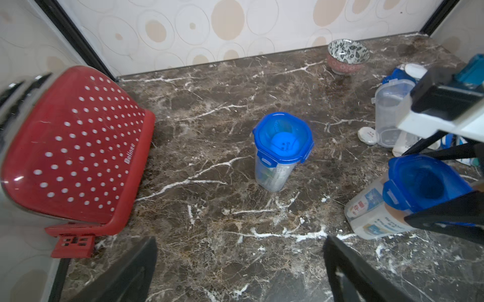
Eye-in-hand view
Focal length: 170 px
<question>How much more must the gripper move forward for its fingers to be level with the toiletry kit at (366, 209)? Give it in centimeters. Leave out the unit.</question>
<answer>13.9</answer>
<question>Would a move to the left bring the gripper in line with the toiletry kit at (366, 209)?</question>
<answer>no</answer>
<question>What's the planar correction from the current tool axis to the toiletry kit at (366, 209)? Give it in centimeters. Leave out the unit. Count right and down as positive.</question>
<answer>[20.3, 11.2]</answer>
